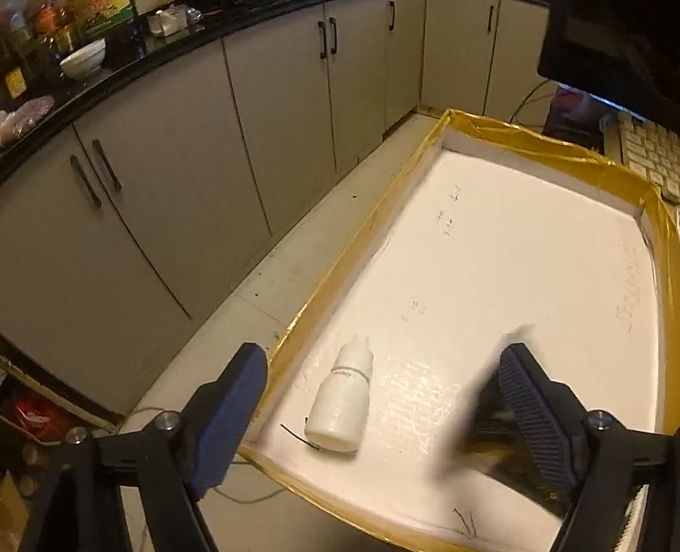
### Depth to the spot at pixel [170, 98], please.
The spot at pixel [170, 98] lies at roughly 62.8 cm from the camera.

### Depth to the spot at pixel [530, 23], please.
The spot at pixel [530, 23] lies at roughly 103.9 cm from the camera.

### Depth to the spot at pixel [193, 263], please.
The spot at pixel [193, 263] lies at roughly 91.9 cm from the camera.

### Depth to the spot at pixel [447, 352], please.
The spot at pixel [447, 352] lies at roughly 19.5 cm from the camera.

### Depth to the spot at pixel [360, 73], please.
The spot at pixel [360, 73] lies at roughly 114.1 cm from the camera.

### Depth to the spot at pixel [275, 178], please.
The spot at pixel [275, 178] lies at roughly 106.0 cm from the camera.

